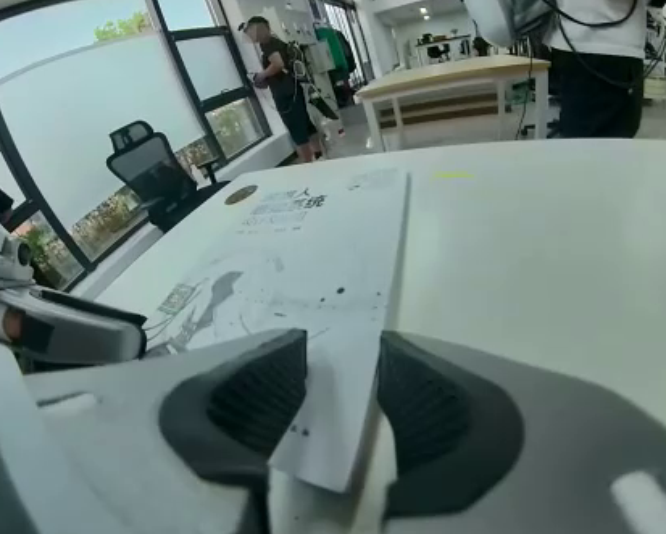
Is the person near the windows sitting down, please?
No, that person is standing.
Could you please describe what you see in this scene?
A gripper with dark, ridged fingers is positioned around the near end of a white book with printed text and artwork on its cover. Behind it are a black mesh office chair, tall windows and a wooden-topped table. A person in a dark cap and shorts stands near the windows, and another person is partly visible at the upper right.
The spot at pixel (x=449, y=321) or the spot at pixel (x=489, y=210), which one's closer?
the spot at pixel (x=449, y=321)
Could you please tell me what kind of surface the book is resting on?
It is resting on a smooth white tabletop.
